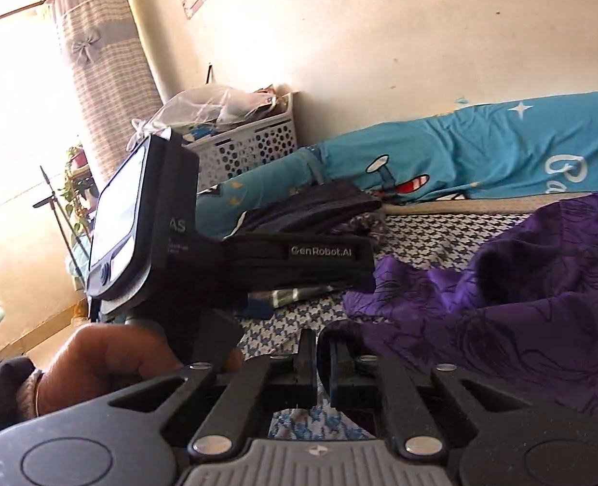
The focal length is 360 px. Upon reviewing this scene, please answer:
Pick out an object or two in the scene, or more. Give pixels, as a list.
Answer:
- purple garment [556, 306]

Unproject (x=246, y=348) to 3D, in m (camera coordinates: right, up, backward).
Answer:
(-0.066, -0.130, -0.429)

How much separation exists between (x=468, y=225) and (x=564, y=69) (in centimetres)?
35.8

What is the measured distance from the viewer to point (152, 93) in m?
1.388

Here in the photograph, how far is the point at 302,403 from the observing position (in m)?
0.087

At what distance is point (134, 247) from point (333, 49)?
83.8cm

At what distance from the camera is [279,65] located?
0.966 m

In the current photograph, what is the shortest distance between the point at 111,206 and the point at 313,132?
0.863 meters

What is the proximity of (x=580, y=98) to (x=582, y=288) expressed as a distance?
36.2 centimetres

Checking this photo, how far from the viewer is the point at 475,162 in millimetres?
580

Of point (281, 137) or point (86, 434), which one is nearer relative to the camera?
point (86, 434)

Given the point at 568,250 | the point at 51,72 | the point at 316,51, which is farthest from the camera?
the point at 51,72

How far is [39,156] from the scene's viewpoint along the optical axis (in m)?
1.766

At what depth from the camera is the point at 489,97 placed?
599mm

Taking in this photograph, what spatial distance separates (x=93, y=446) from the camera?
0.050 metres

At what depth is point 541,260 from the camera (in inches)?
13.08

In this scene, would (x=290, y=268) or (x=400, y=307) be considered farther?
(x=400, y=307)

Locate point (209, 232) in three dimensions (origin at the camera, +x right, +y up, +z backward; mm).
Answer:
(-177, 20, -691)
